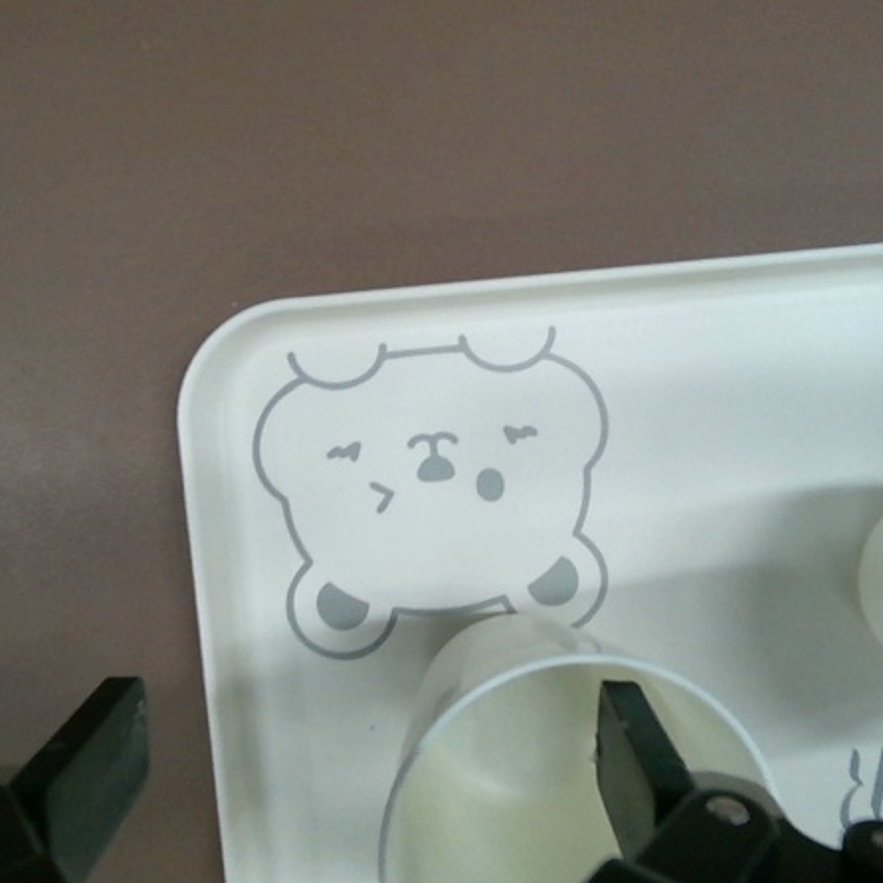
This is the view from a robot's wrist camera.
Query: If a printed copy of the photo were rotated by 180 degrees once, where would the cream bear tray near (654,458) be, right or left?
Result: Left.
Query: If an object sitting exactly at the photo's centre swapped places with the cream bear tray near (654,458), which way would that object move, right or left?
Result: Right.
